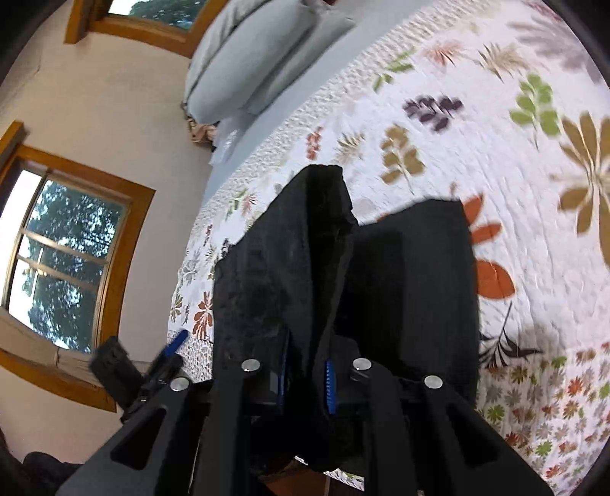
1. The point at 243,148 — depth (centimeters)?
Estimated at 92.2cm.
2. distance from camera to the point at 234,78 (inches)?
Estimated at 27.1in.
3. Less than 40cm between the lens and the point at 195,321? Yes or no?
No
